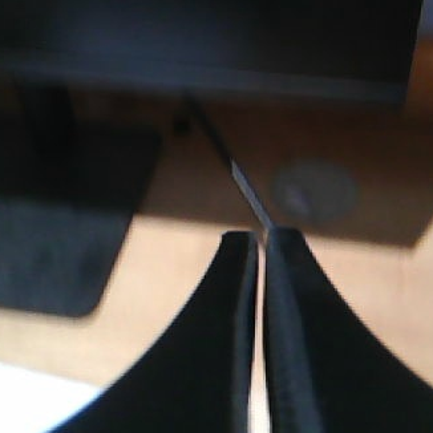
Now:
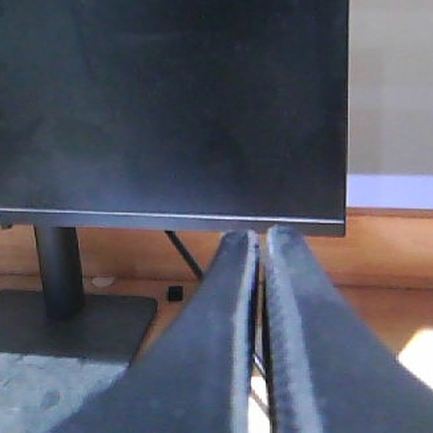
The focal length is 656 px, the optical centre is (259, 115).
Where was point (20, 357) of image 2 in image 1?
[6, 206]
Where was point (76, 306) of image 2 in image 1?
[66, 140]
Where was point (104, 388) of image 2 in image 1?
[103, 248]
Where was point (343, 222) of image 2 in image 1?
[404, 88]
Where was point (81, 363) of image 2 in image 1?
[76, 215]
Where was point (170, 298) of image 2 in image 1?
[177, 132]
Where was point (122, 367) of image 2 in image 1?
[124, 221]
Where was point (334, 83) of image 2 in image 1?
out of view
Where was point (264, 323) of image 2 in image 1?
on the gripper
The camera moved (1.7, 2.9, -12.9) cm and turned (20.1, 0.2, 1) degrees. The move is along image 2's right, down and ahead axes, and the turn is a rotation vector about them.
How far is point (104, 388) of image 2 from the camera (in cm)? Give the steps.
Same point in image 1: (103, 248)
Lens distortion: small
Without the rotation = (103, 248) rotated by (-20.1, -0.2, -1) degrees = (82, 522)
Disparity in y = 522 - 388 = 134 px
Pixels from centre = 522 - 115 = 407 px
Depth = (focal length * move down - pixels from centre * move ahead) / disparity = (656 * 2.9 - 407 * (-12.9)) / 134 = (1902.4 - (-5250.3)) / 134 = 7152.7 / 134 = 53.4 cm
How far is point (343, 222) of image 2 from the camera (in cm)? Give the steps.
Same point in image 1: (404, 88)
Lens distortion: small
Without the rotation = (404, 88) rotated by (-20.1, -0.2, -1) degrees = (410, 322)
Disparity in y = 322 - 222 = 100 px
Pixels from centre = 322 - 115 = 207 px
Depth = (focal length * move down - pixels from centre * move ahead) / disparity = (656 * 2.9 - 207 * (-12.9)) / 100 = (1902.4 - (-2670.3)) / 100 = 4572.7 / 100 = 45.7 cm
